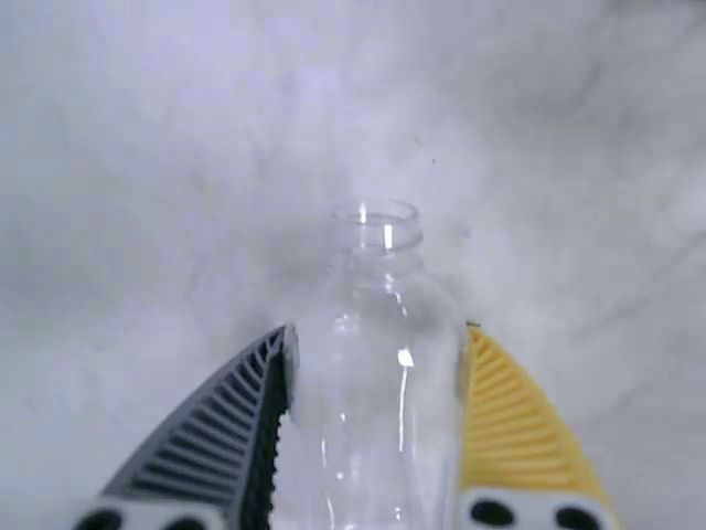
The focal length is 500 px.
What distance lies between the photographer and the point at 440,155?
0.124m

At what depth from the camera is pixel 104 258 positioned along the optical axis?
0.436 feet

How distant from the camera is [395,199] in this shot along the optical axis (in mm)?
127

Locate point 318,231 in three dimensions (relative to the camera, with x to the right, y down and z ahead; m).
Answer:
(-0.010, -0.009, 0.130)

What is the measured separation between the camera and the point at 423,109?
4.77 inches

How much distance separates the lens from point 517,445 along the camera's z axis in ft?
0.287

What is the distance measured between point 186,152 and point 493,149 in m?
0.076

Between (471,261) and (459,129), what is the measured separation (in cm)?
3.4

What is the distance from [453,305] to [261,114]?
7.0cm

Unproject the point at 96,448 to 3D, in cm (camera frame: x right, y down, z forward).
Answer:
(-7.8, 5.5, 15.1)

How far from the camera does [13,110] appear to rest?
0.402 ft

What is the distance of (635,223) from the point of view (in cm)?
12.9

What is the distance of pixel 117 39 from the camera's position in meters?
0.118

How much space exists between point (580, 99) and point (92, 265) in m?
0.131
